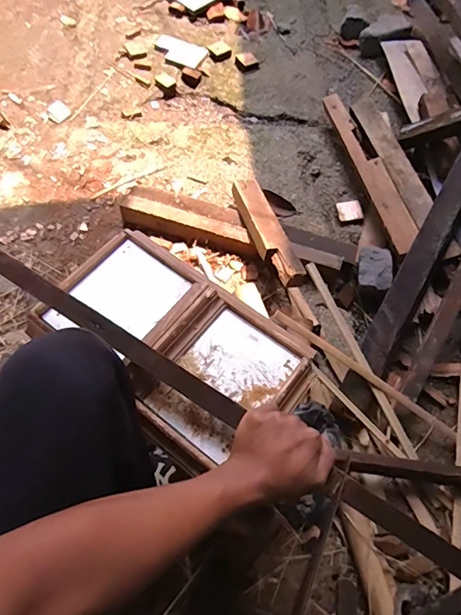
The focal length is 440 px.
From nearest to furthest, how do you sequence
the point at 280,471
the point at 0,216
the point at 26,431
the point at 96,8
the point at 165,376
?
1. the point at 26,431
2. the point at 280,471
3. the point at 165,376
4. the point at 0,216
5. the point at 96,8

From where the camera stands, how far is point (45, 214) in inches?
43.13

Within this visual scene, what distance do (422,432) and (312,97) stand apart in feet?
3.417

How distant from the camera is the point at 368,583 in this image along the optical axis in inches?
27.51

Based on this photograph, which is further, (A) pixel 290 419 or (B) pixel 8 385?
(A) pixel 290 419

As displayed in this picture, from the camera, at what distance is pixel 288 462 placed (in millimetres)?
469

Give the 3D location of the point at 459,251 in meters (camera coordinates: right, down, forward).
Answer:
(0.487, -0.119, 0.929)

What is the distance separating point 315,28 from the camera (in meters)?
1.529

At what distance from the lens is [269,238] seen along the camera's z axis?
92.4 cm

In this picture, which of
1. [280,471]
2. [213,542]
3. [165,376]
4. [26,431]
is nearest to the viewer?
[26,431]

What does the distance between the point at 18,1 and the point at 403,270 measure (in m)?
1.708

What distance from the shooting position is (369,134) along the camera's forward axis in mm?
1139

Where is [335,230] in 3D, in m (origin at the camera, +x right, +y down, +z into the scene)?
(0.266, -0.195, 1.108)

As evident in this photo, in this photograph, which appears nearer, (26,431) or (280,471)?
(26,431)

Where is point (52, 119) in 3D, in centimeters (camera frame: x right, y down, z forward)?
(-52.0, -54.7, 127.1)

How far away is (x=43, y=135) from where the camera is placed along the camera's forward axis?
1.242 metres

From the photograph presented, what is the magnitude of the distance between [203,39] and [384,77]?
618 mm

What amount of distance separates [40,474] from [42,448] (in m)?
0.022

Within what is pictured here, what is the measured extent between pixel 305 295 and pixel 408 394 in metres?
0.298

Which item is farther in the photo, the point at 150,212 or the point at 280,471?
the point at 150,212

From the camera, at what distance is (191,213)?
103.4 cm

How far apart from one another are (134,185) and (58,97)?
0.470 metres

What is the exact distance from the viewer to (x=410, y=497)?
0.784m
